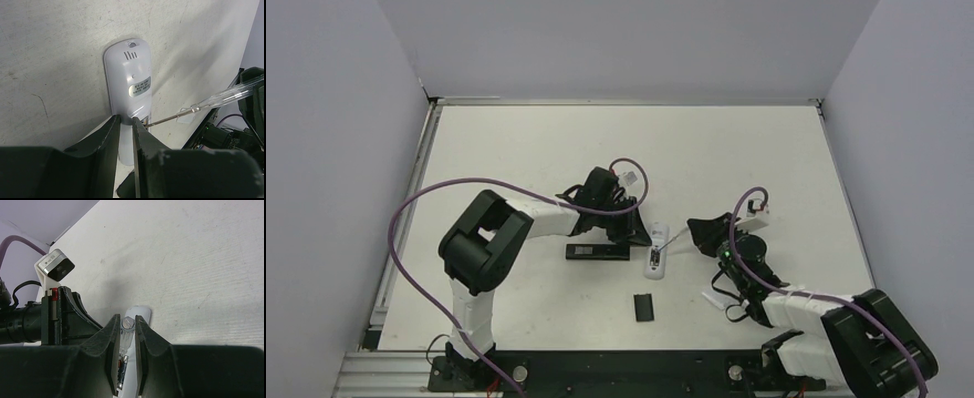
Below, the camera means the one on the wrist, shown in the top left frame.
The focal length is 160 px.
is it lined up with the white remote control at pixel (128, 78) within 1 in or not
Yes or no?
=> No.
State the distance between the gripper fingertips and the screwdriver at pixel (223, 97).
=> About 3.7 in.
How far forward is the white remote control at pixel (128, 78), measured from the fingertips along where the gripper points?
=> About 0.5 in.
